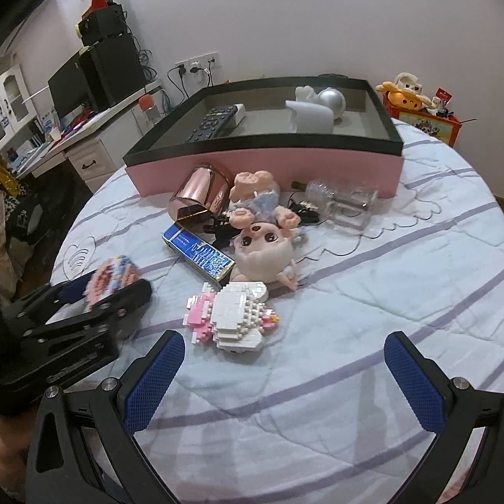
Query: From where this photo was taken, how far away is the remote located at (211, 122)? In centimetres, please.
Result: About 26.1 cm
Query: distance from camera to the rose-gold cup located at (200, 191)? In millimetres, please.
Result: About 179 mm
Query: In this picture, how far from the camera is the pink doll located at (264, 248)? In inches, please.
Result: About 5.8 in
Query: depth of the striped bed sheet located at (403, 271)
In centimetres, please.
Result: About 15.7 cm
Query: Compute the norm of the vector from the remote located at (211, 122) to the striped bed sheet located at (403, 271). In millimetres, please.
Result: About 282 mm
